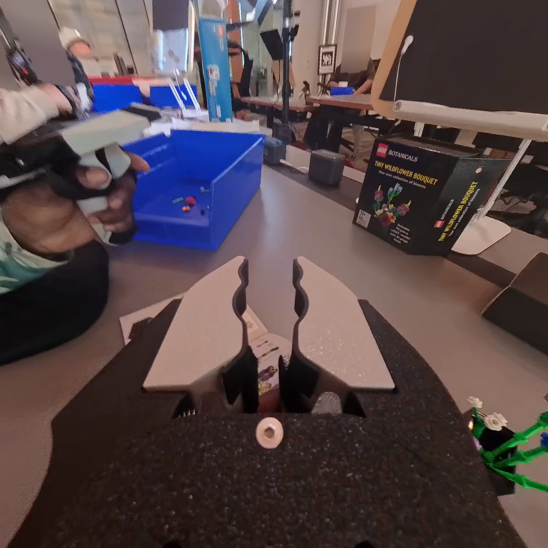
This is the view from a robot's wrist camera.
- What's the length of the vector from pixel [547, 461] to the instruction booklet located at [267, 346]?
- 21.4 cm.
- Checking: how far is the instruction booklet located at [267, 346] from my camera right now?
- 22.1 cm.
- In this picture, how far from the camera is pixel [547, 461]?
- 15.9 cm.
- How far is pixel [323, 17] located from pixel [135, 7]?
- 365.4 cm.
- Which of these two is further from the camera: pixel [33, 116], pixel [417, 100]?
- Pixel [417, 100].
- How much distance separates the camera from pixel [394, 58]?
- 36.6 cm.
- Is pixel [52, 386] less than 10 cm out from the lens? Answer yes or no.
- No.
